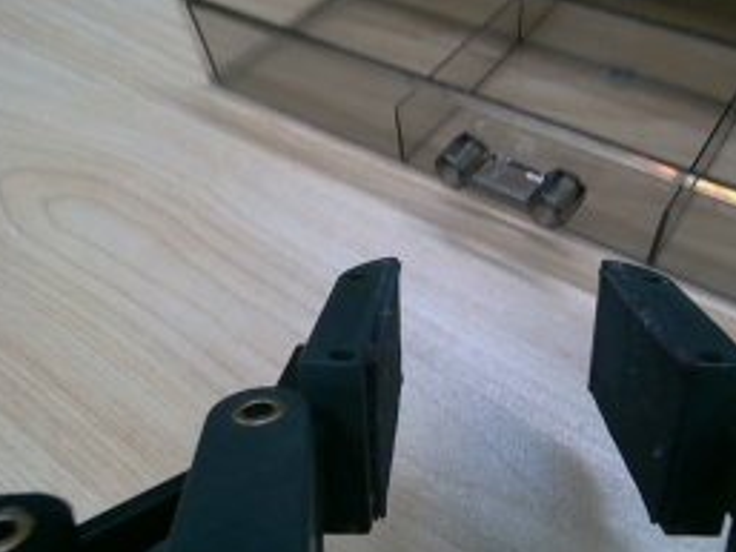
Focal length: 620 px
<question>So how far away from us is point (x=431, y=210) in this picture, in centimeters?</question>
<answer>16.1</answer>
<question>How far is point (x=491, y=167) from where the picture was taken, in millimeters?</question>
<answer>144</answer>
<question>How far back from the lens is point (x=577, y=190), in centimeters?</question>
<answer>13.4</answer>
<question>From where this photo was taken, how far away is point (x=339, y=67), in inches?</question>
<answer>6.4</answer>
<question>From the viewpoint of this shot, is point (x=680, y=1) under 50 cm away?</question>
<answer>yes</answer>
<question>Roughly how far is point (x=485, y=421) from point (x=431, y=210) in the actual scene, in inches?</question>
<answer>2.4</answer>
